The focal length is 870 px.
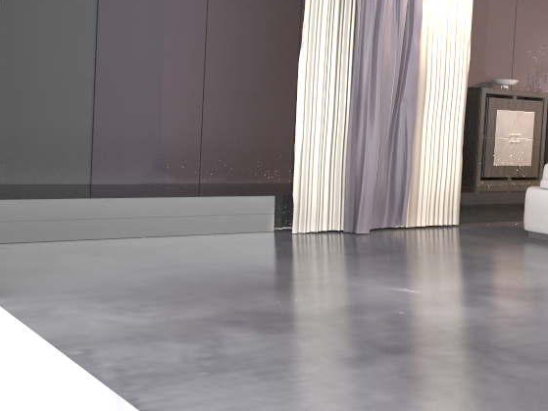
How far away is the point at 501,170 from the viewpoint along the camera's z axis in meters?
9.44

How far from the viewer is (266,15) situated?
812 centimetres

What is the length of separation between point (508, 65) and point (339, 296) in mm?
5997

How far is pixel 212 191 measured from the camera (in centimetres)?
730

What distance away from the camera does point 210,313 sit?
432cm

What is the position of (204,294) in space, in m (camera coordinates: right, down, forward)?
(-0.37, 0.47, 4.73)

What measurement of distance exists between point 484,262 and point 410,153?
5.38ft

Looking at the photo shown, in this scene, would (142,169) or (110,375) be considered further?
(142,169)

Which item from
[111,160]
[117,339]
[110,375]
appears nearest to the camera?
[110,375]

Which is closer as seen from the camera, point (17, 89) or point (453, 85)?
point (17, 89)

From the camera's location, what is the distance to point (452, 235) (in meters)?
7.47

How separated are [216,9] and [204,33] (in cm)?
25

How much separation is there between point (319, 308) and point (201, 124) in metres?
3.74

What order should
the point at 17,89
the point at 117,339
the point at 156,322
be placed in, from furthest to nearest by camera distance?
the point at 17,89 > the point at 156,322 > the point at 117,339

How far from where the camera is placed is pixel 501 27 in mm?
9761

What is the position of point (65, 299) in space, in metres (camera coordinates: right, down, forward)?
(-1.04, 0.47, 4.50)

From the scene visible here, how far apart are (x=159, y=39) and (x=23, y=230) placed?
2.26m

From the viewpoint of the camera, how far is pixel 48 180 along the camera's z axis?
7.27 m

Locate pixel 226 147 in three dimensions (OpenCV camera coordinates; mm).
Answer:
(-429, -535, 8065)

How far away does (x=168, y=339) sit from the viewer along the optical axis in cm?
381

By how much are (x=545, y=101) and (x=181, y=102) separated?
4392mm

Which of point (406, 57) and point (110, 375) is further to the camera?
point (406, 57)

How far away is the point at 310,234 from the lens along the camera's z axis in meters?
7.15
